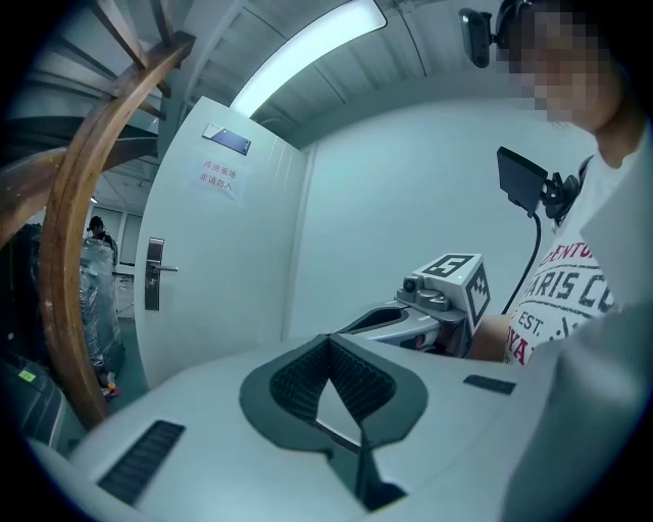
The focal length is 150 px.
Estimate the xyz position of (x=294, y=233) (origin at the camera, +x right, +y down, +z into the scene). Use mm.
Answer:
(-240, -202, 1115)

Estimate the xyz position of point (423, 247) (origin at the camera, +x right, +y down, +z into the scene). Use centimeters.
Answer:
(46.0, -6.7, 65.8)

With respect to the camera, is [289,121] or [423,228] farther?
[289,121]

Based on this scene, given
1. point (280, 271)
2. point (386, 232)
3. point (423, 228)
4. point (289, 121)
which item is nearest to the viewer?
point (423, 228)

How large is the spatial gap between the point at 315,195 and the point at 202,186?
2.367 ft

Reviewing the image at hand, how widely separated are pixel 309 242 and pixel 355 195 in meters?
0.427

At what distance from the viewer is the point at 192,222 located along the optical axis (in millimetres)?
625

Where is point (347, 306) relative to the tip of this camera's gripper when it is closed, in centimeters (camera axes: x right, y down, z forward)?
(10.7, 20.0, 72.7)

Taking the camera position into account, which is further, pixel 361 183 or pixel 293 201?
pixel 293 201

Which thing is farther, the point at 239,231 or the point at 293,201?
the point at 293,201

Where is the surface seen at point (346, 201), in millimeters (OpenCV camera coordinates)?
(122, -374, 917)

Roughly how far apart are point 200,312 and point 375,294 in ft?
3.091

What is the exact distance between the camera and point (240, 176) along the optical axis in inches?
30.81

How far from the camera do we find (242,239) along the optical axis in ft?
2.748

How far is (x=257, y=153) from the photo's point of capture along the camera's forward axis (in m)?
0.836

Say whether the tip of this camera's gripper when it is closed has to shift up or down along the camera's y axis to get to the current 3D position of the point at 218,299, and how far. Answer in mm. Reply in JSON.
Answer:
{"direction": "down", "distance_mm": 160}

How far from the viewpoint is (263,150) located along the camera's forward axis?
865mm

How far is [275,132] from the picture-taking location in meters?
1.386

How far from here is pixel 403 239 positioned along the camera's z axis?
0.715 metres

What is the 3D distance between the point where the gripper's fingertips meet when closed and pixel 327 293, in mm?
821

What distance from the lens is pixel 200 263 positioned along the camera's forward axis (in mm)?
671

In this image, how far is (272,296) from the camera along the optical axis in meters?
1.011

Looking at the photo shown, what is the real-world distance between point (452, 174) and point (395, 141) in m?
0.417

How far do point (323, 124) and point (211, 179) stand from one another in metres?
1.102

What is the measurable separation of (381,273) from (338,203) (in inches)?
20.34

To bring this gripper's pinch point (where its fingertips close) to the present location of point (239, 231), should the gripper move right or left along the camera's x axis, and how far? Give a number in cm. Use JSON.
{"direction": "left", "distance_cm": 51.8}

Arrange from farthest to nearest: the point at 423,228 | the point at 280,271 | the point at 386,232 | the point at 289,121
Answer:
the point at 289,121, the point at 280,271, the point at 386,232, the point at 423,228
